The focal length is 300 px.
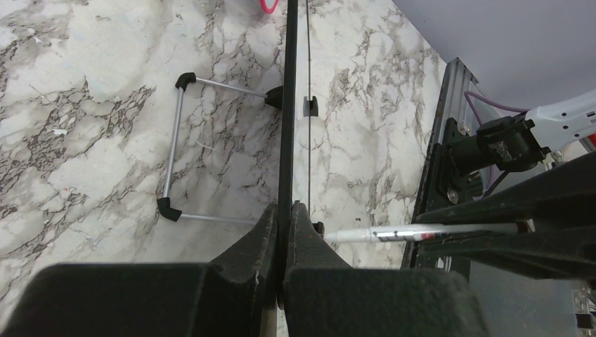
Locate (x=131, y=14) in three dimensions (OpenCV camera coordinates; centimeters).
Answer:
(-17.8, -16.5, 31.4)

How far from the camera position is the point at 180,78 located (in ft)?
1.045

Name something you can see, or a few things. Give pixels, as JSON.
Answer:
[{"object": "thin metal wire stand", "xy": [172, 158]}]

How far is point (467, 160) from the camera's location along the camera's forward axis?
21.33 inches

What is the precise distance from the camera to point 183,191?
11.42 inches

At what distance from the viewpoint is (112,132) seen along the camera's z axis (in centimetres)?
27.0

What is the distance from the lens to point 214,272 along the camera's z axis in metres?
0.040

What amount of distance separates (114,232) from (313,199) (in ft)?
0.693

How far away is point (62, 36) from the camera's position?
27.1 centimetres

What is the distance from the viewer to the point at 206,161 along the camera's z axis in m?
0.312

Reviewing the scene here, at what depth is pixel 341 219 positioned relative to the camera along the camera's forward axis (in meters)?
0.388

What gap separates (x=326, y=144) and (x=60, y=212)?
11.62 inches

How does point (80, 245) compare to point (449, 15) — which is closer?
point (80, 245)

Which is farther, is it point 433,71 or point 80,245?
point 433,71

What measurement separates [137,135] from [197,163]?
59mm

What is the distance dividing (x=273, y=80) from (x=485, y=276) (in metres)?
0.486

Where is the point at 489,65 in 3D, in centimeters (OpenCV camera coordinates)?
(45.6, -25.8, 72.8)

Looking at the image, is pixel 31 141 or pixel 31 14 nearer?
pixel 31 141
